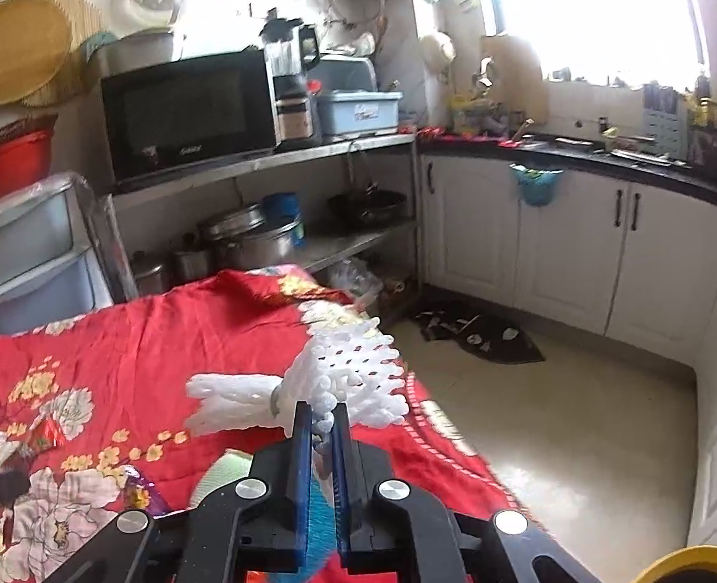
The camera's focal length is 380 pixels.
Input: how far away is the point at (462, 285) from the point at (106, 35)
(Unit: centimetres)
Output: 164.4 centimetres.
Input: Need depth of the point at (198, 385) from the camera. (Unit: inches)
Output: 7.4 inches.
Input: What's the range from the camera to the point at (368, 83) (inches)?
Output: 56.7 inches.
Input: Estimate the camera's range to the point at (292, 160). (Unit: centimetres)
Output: 102.2 centimetres.
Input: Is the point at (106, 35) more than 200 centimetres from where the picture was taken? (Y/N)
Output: N.
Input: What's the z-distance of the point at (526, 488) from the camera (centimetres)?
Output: 83.8 centimetres.
